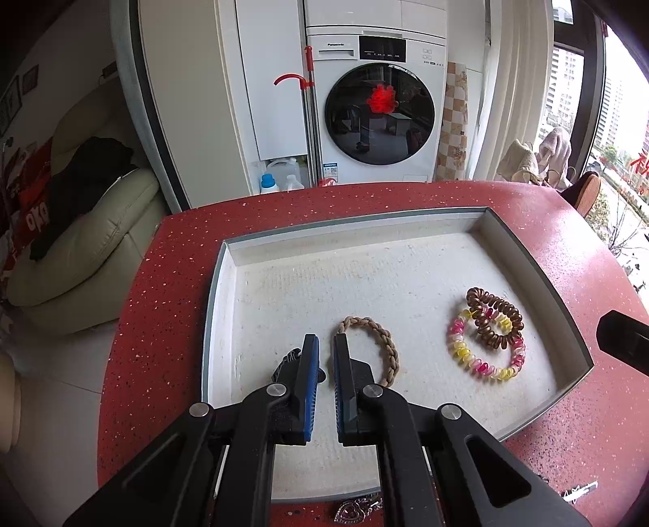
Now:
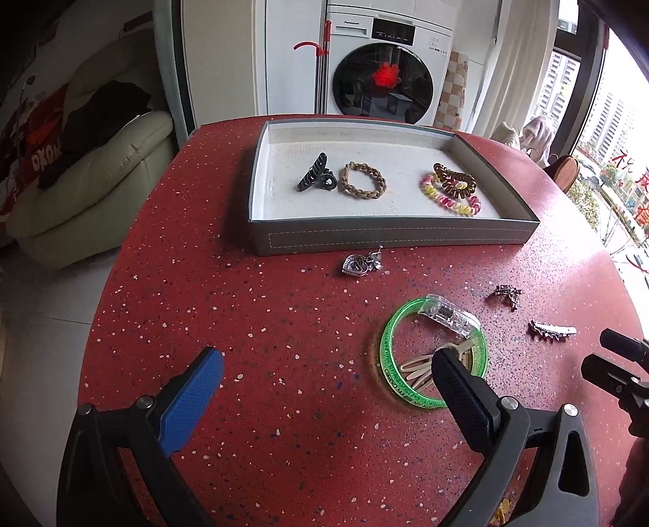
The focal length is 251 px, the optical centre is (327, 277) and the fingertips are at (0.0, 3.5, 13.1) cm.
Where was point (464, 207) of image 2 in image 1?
[506, 371]
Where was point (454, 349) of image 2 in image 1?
out of view
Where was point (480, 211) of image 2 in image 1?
[524, 363]
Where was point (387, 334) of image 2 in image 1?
out of view
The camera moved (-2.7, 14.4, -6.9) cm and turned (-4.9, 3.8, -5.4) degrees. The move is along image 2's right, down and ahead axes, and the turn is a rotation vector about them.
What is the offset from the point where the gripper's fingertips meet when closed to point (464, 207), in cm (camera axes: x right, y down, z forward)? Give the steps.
Match in image 1: (506, 371)
Lens distortion: too large to triangulate
Estimated depth ≈ 22.7 cm
Right of the camera ≈ 14.3 cm
Down from the camera ≈ -7.3 cm
Offset = (right, down, depth) - fingertips = (14.3, -7.3, 22.7) - (0.0, 3.5, 13.1) = (14.3, -10.8, 9.6) cm
Between the fingers? no
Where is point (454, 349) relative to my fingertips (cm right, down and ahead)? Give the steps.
Match in image 1: out of view, so can't triangulate
Estimated depth ≈ 14.5 cm
Right of the camera ≈ 8.4 cm
Down from the camera ≈ 4.8 cm
Offset = (right, down, depth) - fingertips = (8.4, 4.8, 14.5) - (0.0, 3.5, 13.1) = (8.4, 1.3, 1.4) cm
Between the fingers? no
